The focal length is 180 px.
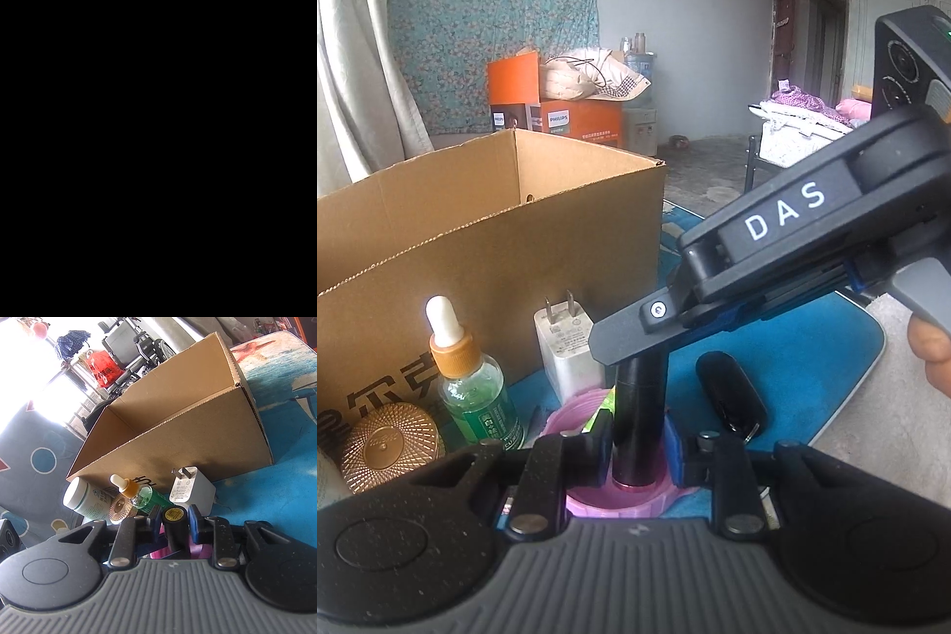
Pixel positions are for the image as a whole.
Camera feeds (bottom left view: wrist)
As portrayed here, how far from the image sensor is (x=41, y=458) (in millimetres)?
1199

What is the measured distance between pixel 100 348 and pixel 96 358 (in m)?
0.634

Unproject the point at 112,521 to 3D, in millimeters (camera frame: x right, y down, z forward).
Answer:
(-69, 68, 262)

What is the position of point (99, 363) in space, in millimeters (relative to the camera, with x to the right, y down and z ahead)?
(-494, -889, 1215)

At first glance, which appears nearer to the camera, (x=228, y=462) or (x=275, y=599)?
(x=275, y=599)

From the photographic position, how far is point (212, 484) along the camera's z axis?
0.707ft

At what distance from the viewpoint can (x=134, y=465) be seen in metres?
0.223

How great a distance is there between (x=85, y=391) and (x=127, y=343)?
0.664 m

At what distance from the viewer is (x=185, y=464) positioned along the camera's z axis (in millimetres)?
205

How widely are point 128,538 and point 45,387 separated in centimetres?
181.6

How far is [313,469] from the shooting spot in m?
0.141

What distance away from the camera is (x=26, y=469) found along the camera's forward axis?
1.088 meters

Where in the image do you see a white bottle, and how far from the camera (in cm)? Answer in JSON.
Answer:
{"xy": [86, 498], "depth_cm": 26.3}

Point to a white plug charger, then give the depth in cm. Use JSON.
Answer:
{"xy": [192, 491], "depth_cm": 18.4}

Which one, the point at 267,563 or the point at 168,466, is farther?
the point at 168,466

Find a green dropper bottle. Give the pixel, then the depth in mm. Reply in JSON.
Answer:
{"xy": [147, 498], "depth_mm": 222}

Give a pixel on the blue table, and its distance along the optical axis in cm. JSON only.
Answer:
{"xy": [305, 475], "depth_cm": 14.5}

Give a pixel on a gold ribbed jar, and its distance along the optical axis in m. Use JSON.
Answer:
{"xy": [121, 508], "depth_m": 0.260}

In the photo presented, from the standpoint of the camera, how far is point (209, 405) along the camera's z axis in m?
0.134

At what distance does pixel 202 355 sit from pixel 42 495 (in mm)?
1328

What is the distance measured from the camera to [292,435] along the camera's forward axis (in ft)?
0.580

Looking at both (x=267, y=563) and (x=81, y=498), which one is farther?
(x=81, y=498)
